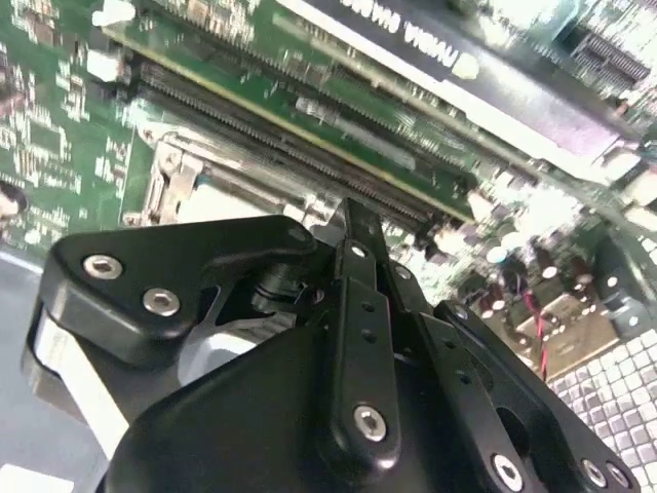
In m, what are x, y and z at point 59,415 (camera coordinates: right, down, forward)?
(-0.132, 0.085, 0.198)

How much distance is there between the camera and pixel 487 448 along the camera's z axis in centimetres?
6.8

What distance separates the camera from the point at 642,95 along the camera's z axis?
13.7 cm

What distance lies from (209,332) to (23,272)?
203 mm

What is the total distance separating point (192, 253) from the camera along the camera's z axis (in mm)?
88

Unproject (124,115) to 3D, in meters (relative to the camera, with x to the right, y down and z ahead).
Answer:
(-0.087, -0.055, 0.174)

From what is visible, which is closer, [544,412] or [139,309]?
[139,309]

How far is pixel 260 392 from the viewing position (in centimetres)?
6.9

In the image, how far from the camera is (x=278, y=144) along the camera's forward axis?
169mm

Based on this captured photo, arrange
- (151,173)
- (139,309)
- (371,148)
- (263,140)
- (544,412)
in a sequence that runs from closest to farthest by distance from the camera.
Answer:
(139,309), (544,412), (371,148), (263,140), (151,173)

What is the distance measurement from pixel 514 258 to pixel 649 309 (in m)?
0.054

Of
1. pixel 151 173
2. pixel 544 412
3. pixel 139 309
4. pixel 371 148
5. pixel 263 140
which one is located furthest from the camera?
pixel 151 173

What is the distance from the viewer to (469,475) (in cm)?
6.4

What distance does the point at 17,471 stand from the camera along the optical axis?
0.586ft

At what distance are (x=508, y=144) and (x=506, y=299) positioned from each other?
142 millimetres

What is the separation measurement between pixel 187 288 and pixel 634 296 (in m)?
0.175

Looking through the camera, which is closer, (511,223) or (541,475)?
(541,475)

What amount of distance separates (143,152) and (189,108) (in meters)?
0.037

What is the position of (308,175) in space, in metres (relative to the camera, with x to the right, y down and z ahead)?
(-0.008, -0.030, 0.178)

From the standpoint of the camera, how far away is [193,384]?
66 millimetres

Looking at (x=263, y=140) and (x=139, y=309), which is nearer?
(x=139, y=309)

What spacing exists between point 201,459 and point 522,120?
0.272ft

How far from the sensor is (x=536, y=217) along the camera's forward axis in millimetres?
177
